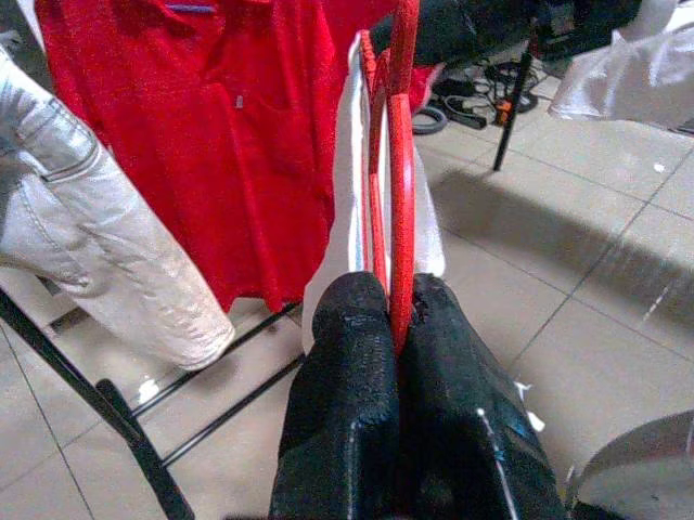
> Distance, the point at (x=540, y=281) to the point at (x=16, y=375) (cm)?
130.7 cm
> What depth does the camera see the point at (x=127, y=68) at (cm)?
54.2 cm
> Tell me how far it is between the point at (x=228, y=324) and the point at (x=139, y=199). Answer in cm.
24.3 cm
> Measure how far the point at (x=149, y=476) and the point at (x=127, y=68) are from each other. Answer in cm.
72.2 cm
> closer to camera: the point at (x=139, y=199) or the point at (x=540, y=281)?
The point at (x=139, y=199)
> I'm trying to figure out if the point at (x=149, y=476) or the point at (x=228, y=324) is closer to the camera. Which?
The point at (x=228, y=324)
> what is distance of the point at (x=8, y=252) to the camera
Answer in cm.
48.9 cm
